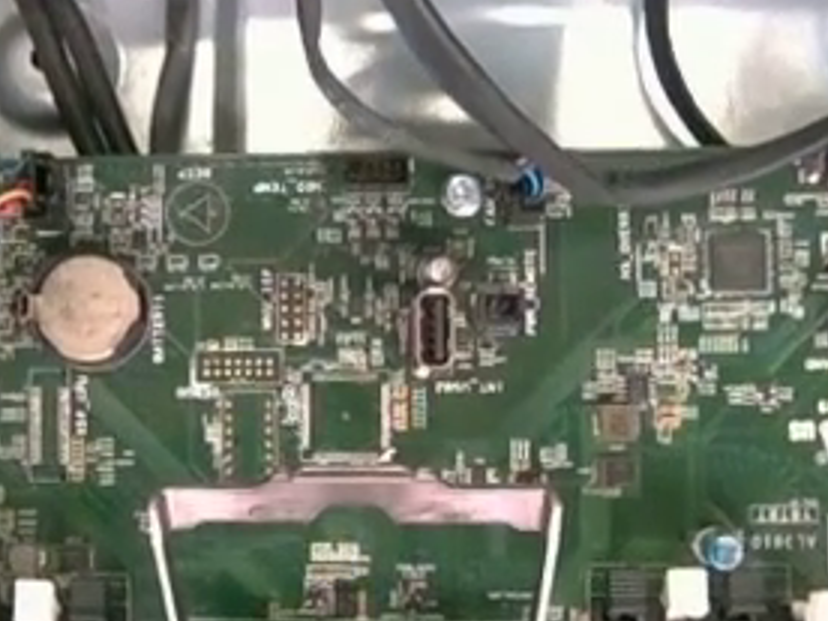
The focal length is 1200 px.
<question>Check whether the width of the coin cell battery is under 10 millimetres. (Y/N)</question>
<answer>N</answer>
<question>What's the z-distance of the green motherboard from the camera? Answer in mm.</question>
<answer>223 millimetres</answer>
<question>The cpu cover is how far from the camera? Answer in mm.</question>
<answer>224 millimetres</answer>
